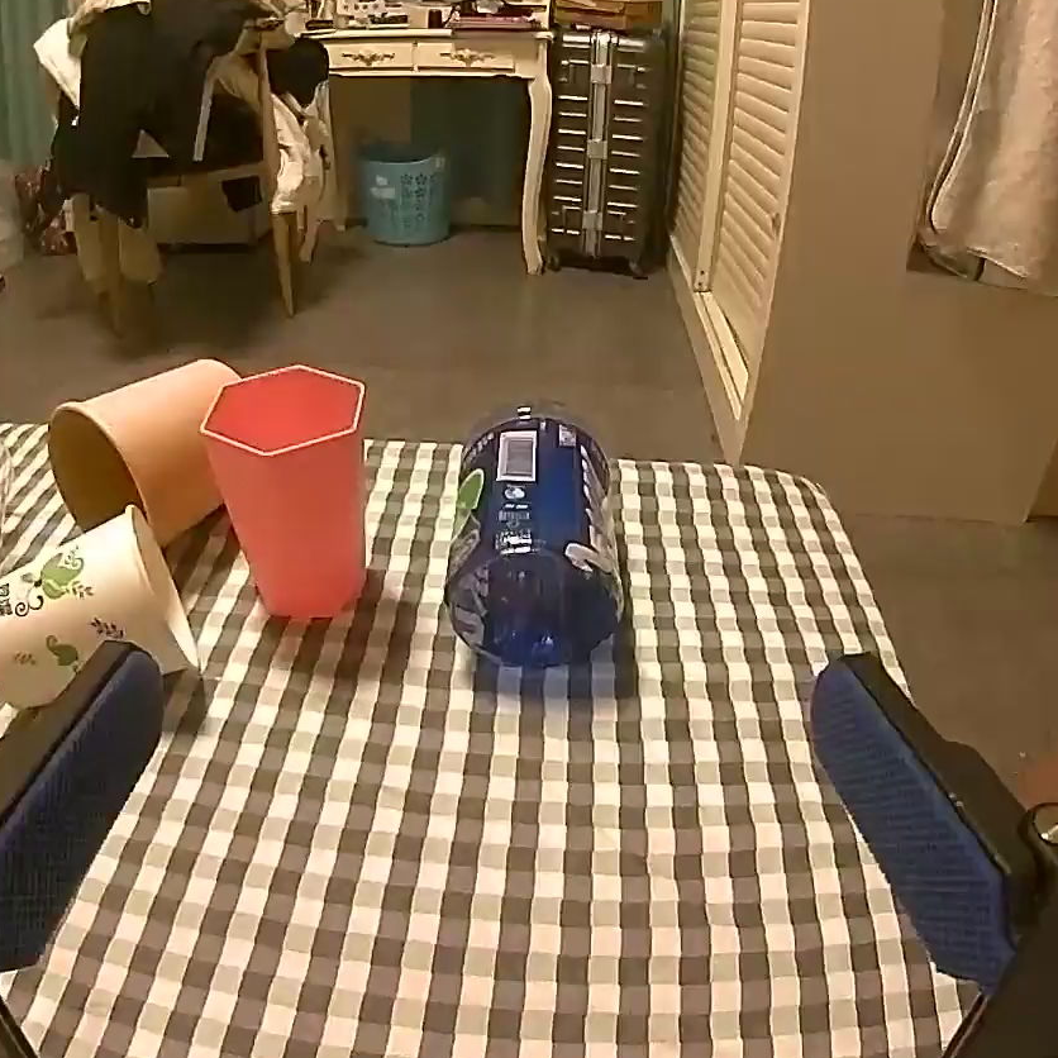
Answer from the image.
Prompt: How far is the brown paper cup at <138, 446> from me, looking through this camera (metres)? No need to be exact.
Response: 0.31 metres.

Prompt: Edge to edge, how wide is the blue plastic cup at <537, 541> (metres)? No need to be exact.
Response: 0.06 metres or so.

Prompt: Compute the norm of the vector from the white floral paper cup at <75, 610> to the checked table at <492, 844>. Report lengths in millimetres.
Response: Around 168 millimetres, point to point.

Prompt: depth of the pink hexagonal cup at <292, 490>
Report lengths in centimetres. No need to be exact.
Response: Approximately 29 centimetres.

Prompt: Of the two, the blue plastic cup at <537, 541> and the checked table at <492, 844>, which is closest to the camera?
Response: The checked table is closer to the camera.

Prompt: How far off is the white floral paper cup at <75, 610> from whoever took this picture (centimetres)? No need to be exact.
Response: Close to 25 centimetres.

